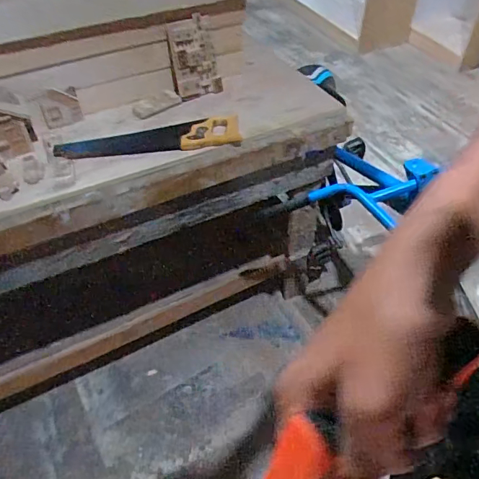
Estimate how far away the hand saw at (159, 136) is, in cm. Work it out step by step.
Edges: (53, 153), (239, 129)
Actual span ≈ 42.4 cm
Span in pixels = √((239 - 53)² + (153 - 129)²) = 188 px
Focal length ≈ 440 px
Distance = focal length · actual span / span in pixels = 440 · 42.4 / 188 = 99.2 cm
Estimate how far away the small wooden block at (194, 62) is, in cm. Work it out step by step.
Edges: (184, 19), (201, 96)
Actual span ≈ 19.4 cm
Span in pixels = √((201 - 184)² + (96 - 19)²) = 79 px
Distance = focal length · actual span / span in pixels = 440 · 19.4 / 79 = 108.1 cm
